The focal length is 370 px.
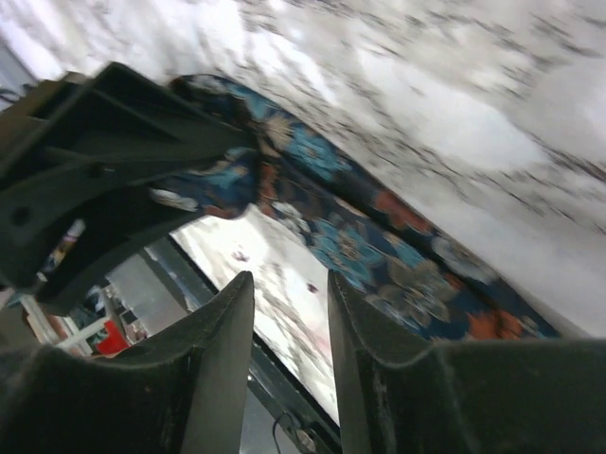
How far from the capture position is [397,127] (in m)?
0.15

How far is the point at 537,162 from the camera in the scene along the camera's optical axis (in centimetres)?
11.7

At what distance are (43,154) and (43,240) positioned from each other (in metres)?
0.04

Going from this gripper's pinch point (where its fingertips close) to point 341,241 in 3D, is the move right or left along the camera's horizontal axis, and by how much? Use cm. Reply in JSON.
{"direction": "right", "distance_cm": 2.4}

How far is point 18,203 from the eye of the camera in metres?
0.13

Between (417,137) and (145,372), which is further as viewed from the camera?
(417,137)

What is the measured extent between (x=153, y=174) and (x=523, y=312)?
0.546 ft

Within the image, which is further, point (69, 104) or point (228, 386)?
point (69, 104)

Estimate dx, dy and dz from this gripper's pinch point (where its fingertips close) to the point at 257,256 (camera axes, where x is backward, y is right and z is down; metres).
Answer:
(-0.137, -0.031, 0.002)

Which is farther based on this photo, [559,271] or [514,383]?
[559,271]

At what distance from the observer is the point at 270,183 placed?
20.2 centimetres

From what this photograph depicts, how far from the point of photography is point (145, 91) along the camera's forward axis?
18.6cm

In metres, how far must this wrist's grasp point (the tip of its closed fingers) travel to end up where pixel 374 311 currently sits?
0.06

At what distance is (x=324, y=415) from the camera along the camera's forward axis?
0.35m

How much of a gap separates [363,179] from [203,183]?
8.4 cm

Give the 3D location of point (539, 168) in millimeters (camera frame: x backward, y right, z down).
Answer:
(-117, 74, -19)

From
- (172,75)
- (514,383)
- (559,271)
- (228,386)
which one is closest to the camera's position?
(514,383)

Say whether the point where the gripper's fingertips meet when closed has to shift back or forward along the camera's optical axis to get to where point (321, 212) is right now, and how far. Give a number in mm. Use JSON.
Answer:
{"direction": "forward", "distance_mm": 37}

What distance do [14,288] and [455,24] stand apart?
199mm

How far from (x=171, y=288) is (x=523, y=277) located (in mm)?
455

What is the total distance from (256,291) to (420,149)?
213 mm

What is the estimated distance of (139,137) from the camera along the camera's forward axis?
6.94 inches

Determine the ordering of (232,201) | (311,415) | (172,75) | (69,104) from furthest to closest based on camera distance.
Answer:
(311,415) → (172,75) → (232,201) → (69,104)

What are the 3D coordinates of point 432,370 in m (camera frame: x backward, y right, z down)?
(-0.036, 0.012, 0.014)

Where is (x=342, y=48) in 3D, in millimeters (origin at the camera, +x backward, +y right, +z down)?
(-146, 14, -71)

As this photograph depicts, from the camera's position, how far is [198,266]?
40.2 centimetres

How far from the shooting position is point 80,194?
0.498 ft
